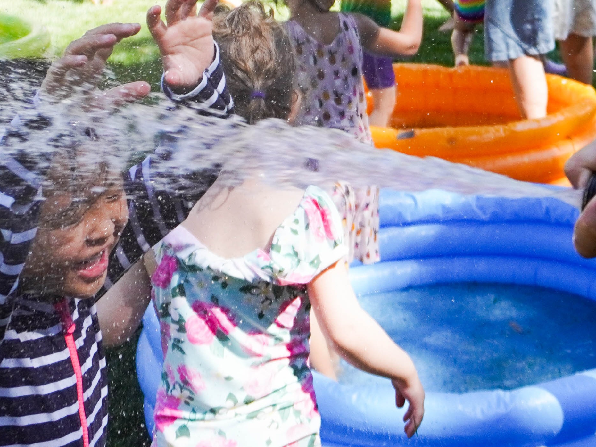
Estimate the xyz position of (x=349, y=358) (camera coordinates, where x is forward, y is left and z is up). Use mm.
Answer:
(1417, -94, -250)

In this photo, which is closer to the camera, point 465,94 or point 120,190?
point 120,190

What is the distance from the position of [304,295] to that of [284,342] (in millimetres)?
88

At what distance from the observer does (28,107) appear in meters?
1.35

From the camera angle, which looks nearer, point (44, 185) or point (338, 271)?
point (44, 185)

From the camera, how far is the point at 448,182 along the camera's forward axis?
1340mm

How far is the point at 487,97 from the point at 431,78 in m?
0.31

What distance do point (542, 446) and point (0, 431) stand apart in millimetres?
1155

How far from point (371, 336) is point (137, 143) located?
559 mm

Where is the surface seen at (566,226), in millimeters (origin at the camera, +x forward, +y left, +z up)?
(2837, -993, -11)

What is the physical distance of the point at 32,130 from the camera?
1166 millimetres

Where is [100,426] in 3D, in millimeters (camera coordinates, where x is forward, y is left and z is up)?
(1289, 331, -340)

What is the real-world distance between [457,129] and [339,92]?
996 millimetres

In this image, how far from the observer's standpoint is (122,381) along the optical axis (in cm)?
220

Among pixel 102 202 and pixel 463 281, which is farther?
pixel 463 281

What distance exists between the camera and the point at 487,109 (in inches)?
163

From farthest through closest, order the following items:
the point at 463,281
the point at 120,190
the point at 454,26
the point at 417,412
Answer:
the point at 454,26
the point at 463,281
the point at 417,412
the point at 120,190

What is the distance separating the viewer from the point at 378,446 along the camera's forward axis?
1723mm

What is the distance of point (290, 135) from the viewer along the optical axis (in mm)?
1585

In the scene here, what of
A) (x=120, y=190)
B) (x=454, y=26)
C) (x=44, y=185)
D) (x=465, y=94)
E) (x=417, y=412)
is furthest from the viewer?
(x=454, y=26)

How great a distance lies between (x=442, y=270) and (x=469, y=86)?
1568 millimetres

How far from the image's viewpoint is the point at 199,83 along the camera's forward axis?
4.34ft

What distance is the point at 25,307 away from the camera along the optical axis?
3.79ft
